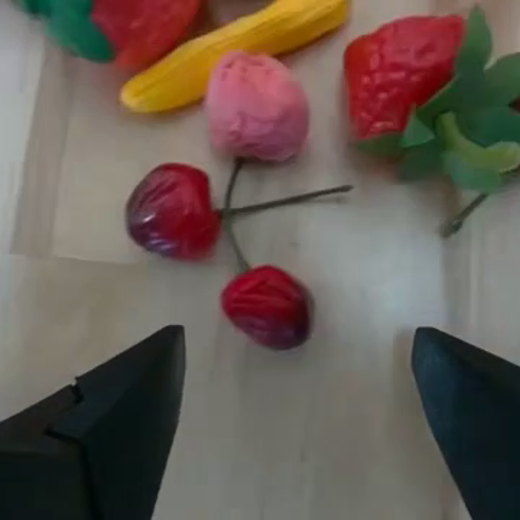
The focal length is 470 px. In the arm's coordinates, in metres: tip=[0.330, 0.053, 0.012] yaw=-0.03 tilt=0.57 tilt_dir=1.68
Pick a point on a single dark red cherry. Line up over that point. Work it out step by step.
Single dark red cherry: pixel (266, 306)
Where the gripper would land: (301, 346)
Error right in the picture ≈ -0.007 m
Error up in the picture ≈ 0.009 m
Picture right, in the arm's axes = (cos(yaw), sin(yaw)) = (cos(-0.03), sin(-0.03)) = (1.000, -0.030)
Picture up, in the arm's axes = (-sin(yaw), cos(yaw)) = (0.030, 1.000)
Move = error right × picture right + error up × picture up = -0.007 × (1.000, -0.030) + 0.009 × (0.030, 1.000) = (-0.007, 0.009) m
New position = tip + move = (0.330, 0.053) + (-0.007, 0.009) = (0.323, 0.062) m
Length of the move = √((-0.007)² + 0.009²) = 0.011 m
Lined up already (within 0.02 m)? 0.011 < 0.02, so yes
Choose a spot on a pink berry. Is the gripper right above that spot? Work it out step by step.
Pink berry: pixel (254, 107)
Where the gripper would land: (301, 346)
Error right in the picture ≈ -0.009 m
Error up in the picture ≈ 0.055 m
Picture right, in the arm's axes = (cos(yaw), sin(yaw)) = (cos(-0.03), sin(-0.03)) = (1.000, -0.030)
Picture up, in the arm's axes = (-sin(yaw), cos(yaw)) = (0.030, 1.000)
Move = error right × picture right + error up × picture up = -0.009 × (1.000, -0.030) + 0.055 × (0.030, 1.000) = (-0.007, 0.055) m
New position = tip + move = (0.330, 0.053) + (-0.007, 0.055) = (0.323, 0.108) m
Length of the move = √((-0.007)² + 0.055²) = 0.055 m
Lined up (within 0.02 m)? 0.055 ≥ 0.02, so no
